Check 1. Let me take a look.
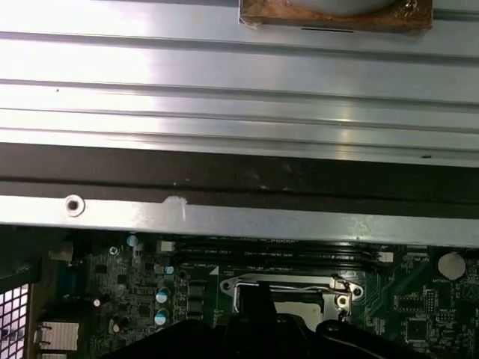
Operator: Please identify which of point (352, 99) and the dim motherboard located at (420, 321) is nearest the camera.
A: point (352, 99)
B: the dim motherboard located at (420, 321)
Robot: B: the dim motherboard located at (420, 321)
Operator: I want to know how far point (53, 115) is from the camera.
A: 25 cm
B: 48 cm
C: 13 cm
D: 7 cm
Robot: A: 25 cm
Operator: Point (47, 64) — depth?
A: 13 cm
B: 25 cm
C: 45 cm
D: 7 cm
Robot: B: 25 cm
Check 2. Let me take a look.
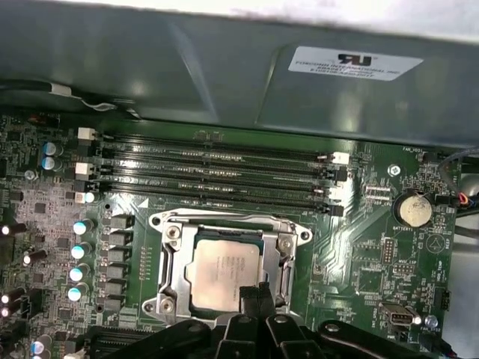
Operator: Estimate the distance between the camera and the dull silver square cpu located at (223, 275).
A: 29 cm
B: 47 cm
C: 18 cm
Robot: C: 18 cm
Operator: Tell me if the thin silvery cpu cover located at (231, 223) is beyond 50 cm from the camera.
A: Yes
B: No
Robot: B: No
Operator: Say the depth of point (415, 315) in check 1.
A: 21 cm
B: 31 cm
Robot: A: 21 cm
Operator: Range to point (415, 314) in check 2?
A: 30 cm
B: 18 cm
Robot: B: 18 cm
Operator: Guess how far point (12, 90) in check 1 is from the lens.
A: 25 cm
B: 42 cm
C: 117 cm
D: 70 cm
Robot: A: 25 cm
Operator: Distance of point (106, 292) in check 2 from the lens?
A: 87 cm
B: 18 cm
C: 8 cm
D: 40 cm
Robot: B: 18 cm
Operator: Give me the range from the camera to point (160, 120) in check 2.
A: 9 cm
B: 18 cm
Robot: B: 18 cm
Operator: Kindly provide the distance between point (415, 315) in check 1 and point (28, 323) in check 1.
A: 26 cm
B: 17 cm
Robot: A: 26 cm
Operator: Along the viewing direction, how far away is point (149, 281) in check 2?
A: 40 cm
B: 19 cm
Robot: B: 19 cm
